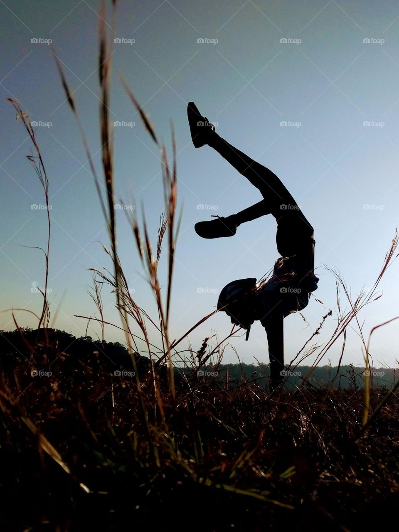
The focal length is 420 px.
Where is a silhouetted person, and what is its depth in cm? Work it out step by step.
Pixel: (287, 240)
Endpoints: (191, 102), (279, 382)
Apparent size = sqrt((279 - 191)^2 + (382 - 102)^2) = 294 px
Actual size: about 172.4 cm
Distance from the camera = focal length * actual size / apparent size = 420 * 172.4 / 294 = 246.3 cm
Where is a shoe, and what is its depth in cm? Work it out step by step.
Pixel: (199, 126)
Endpoints: (190, 102), (205, 144)
Apparent size = sqrt((205 - 190)^2 + (144 - 102)^2) = 45 px
Actual size: about 25.6 cm
Distance from the camera = focal length * actual size / apparent size = 420 * 25.6 / 45 = 238.9 cm
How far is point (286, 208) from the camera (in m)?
2.444
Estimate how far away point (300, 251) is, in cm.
247.9
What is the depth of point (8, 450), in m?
1.069
